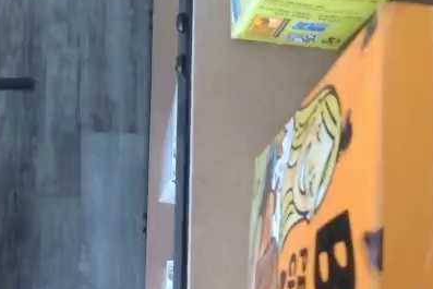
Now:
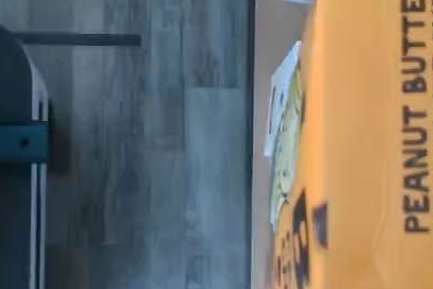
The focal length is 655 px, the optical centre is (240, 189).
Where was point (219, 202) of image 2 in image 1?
[116, 253]
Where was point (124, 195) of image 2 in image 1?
[11, 247]
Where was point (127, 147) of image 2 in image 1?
[15, 195]
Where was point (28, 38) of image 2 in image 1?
out of view
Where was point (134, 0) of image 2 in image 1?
[29, 43]
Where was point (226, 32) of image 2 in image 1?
[126, 76]
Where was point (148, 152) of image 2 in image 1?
[39, 200]
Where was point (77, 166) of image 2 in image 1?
out of view
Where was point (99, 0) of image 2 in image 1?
out of view
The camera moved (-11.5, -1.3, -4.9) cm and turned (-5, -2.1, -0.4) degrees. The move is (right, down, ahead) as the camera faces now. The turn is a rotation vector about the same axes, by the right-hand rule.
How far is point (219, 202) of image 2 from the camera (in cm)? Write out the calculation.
Same point in image 1: (116, 253)
Lens distortion: small
Without the rotation = (116, 253) rotated by (5, 2.1, 0.4) degrees = (141, 195)
Shift in x = 141 - 219 = -78 px
Pixels from centre = 141 - 240 = -99 px
Depth = (focal length * move right - pixels from centre * move ahead) / shift = (655 * (-11.5) - (-99) * (-4.9)) / (-78) = (-7532.5 - 485.1) / (-78) = -8017.6 / (-78) = 102.8 cm
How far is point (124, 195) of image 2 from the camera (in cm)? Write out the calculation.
Same point in image 1: (11, 247)
Lens distortion: small
Without the rotation = (11, 247) rotated by (5, 2.1, 0.4) degrees = (38, 188)
Shift in x = 38 - 124 = -86 px
Pixels from centre = 38 - 240 = -202 px
Depth = (focal length * move right - pixels from centre * move ahead) / shift = (655 * (-11.5) - (-202) * (-4.9)) / (-86) = (-7532.5 - 989.8) / (-86) = -8522.3 / (-86) = 99.1 cm
